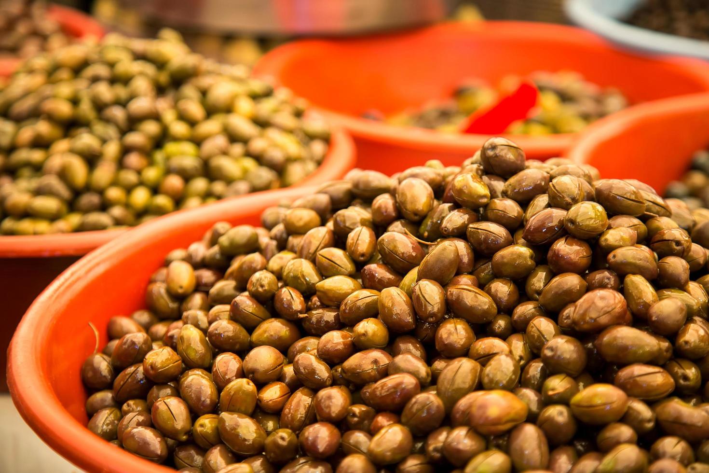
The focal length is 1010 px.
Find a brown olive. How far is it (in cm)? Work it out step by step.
Pixel: (599, 404)
Edge pixels: (571, 407), (627, 401)
Apparent size = sqrt((627 - 571)**2 + (407 - 401)**2) = 56 px
Real size ~ 2.5 cm
Depth = focal length * real size / apparent size = 1010 * 2.5 / 56 = 45.1 cm
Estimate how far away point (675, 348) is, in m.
0.47
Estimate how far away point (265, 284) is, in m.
0.51
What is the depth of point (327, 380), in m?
0.48
